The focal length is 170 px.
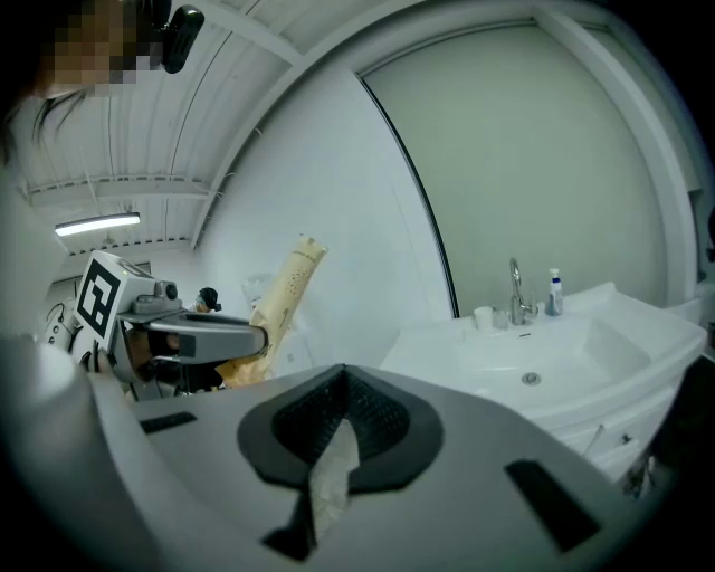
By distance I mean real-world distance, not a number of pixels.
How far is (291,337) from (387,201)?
1.000 metres

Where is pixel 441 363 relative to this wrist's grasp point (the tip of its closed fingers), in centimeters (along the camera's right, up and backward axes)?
(27.7, -19.9, -36.8)

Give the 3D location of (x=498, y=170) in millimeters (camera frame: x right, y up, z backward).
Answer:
(660, 532, -555)

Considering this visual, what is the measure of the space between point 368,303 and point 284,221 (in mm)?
799

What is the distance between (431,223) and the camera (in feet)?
2.235

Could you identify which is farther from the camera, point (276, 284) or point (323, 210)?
point (323, 210)

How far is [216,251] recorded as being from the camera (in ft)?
6.195

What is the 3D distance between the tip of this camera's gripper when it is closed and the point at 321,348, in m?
1.072

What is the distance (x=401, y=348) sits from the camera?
62.8 cm

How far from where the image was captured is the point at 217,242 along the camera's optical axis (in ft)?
5.999

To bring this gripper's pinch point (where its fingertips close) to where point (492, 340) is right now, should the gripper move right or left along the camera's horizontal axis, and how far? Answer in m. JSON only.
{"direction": "right", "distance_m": 0.481}

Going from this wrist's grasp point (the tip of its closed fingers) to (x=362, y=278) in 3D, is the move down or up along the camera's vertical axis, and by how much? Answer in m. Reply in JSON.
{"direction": "up", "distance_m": 0.082}

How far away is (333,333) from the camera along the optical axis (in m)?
1.005

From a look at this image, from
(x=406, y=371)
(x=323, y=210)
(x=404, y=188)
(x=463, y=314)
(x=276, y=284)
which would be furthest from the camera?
(x=323, y=210)

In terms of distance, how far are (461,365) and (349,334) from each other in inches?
24.75

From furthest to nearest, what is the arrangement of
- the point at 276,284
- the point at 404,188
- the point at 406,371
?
the point at 404,188 → the point at 406,371 → the point at 276,284

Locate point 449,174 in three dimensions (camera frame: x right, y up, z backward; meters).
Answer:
(0.452, 0.535, -0.676)

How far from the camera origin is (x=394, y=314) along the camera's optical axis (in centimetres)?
78.8

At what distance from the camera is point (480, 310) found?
0.547 meters

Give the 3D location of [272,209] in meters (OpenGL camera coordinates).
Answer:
(-0.634, 0.561, -1.122)

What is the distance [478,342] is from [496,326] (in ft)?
0.318

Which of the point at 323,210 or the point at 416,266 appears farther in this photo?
the point at 323,210

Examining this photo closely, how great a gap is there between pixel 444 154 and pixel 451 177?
0.131 metres

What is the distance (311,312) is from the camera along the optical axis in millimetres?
1075

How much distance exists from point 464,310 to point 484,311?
22.6 cm

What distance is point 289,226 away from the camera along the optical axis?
105.1 cm

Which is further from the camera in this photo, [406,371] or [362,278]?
[362,278]
